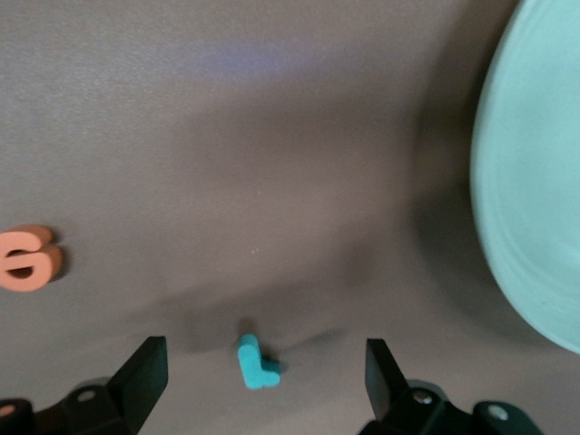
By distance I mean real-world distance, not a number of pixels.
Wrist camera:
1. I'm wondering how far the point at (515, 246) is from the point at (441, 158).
0.049 m
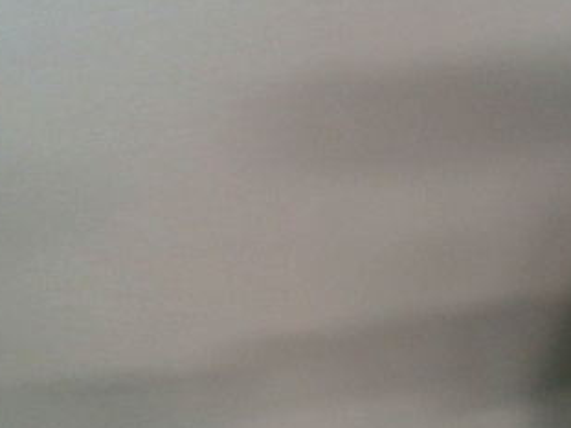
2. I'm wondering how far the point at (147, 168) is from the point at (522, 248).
0.124 m
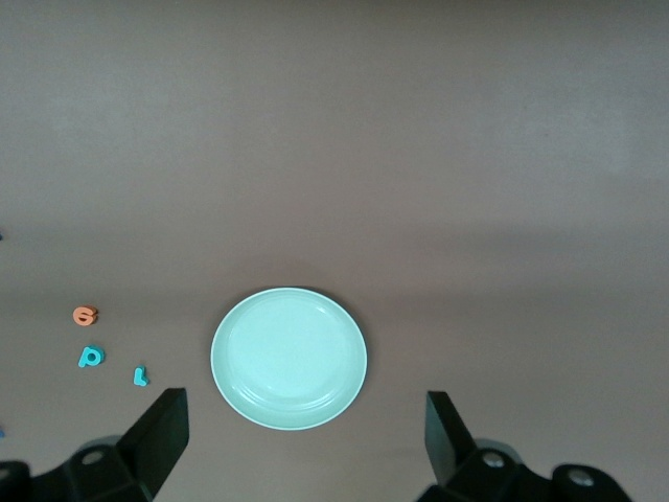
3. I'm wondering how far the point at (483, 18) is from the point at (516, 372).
0.444 m
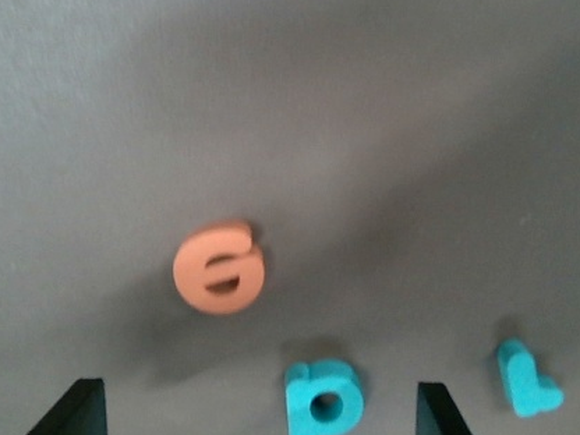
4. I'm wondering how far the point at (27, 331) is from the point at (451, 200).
0.133 m
